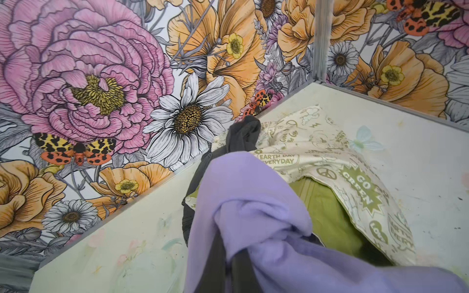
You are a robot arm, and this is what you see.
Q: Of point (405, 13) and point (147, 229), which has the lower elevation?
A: It's point (147, 229).
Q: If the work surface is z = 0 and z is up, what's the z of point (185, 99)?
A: It's 18.4 cm up.
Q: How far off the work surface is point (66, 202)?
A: It's 10.6 cm up.
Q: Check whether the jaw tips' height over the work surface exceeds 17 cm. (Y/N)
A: Y
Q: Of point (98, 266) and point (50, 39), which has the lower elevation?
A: Point (98, 266) is lower.
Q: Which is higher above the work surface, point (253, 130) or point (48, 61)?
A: Point (48, 61) is higher.
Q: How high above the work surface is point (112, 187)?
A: It's 6.5 cm up.
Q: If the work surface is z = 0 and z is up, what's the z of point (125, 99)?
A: It's 26.1 cm up.
